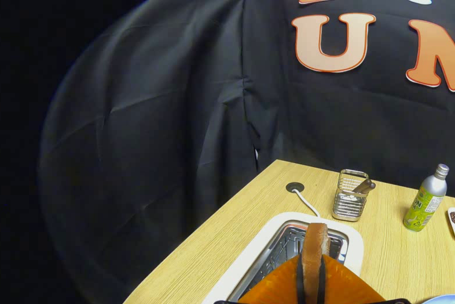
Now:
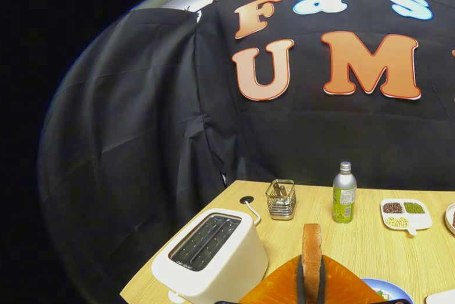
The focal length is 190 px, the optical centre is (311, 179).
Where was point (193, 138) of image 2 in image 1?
[228, 104]
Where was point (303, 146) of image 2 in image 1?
[365, 132]
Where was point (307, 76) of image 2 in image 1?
[386, 57]
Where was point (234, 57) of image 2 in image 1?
[294, 21]
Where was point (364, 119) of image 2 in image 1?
[441, 116]
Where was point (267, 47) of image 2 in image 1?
[341, 17]
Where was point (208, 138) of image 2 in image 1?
[246, 106]
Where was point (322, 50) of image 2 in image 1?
[409, 34]
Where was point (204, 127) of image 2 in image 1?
[243, 93]
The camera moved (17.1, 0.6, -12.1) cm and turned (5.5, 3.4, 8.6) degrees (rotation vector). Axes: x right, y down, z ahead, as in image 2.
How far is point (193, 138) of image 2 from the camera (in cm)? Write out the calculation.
Match in image 1: (228, 104)
Lens distortion: too large to triangulate
Depth: about 81.9 cm
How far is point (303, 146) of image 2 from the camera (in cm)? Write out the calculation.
Match in image 1: (365, 132)
Lens distortion: too large to triangulate
Depth: about 81.5 cm
